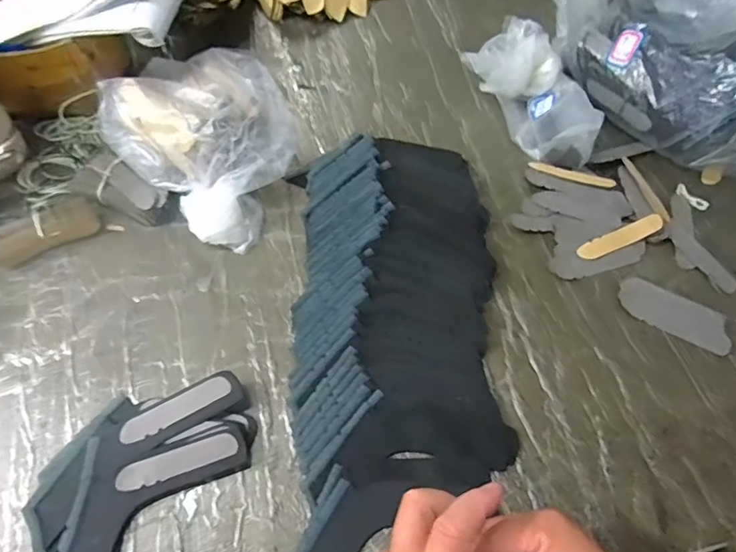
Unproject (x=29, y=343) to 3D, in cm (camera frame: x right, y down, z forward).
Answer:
(-28.0, 5.6, 42.8)

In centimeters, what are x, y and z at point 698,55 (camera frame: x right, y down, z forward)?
(29.9, -19.9, 46.0)

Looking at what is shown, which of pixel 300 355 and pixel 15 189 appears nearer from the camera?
pixel 300 355

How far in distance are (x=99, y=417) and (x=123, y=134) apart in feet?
0.83

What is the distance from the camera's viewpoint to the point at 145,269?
1.523 feet

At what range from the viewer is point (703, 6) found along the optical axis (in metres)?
0.52

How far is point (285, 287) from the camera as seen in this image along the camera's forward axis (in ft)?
1.50

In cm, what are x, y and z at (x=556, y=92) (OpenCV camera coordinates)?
(19.5, -19.0, 52.8)

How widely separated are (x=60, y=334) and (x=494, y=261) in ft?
1.24

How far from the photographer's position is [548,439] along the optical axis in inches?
15.24

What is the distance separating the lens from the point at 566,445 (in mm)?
384

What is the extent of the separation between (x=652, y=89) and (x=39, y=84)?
592 millimetres

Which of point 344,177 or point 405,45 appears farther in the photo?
point 405,45

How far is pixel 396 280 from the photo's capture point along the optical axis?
0.43 meters

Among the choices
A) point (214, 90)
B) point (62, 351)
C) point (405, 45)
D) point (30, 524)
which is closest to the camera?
point (30, 524)

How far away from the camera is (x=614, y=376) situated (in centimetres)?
41.2

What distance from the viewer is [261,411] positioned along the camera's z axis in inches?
15.72

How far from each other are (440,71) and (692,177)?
0.29 meters

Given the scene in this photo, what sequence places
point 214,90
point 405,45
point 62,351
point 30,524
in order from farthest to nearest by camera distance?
point 405,45, point 214,90, point 62,351, point 30,524

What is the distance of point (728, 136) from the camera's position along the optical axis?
0.47 meters

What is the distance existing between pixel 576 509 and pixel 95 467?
0.35 m

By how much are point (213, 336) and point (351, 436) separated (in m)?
0.15

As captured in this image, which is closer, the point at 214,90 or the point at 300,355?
the point at 300,355
